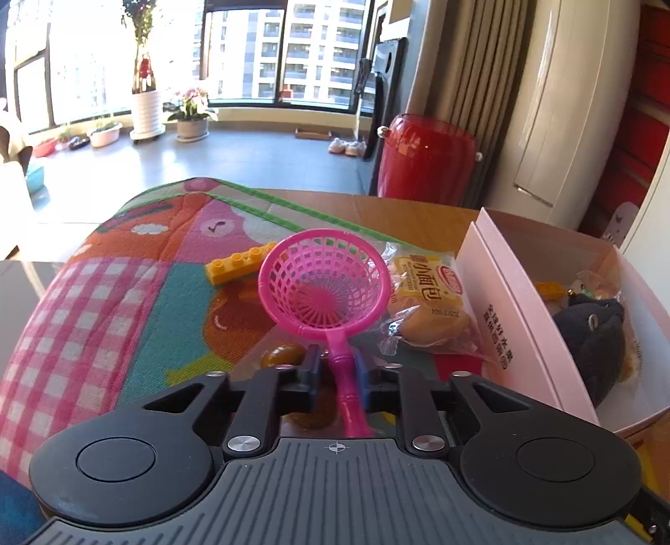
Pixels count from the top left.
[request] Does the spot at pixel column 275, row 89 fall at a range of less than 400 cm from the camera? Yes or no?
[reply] Yes
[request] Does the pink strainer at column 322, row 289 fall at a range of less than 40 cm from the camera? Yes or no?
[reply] Yes
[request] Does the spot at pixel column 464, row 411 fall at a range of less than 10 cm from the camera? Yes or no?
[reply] Yes
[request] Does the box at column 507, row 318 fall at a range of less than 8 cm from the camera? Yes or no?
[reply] No
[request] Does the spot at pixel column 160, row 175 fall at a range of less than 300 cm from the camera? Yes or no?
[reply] Yes
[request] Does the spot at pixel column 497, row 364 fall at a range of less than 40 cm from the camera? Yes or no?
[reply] Yes
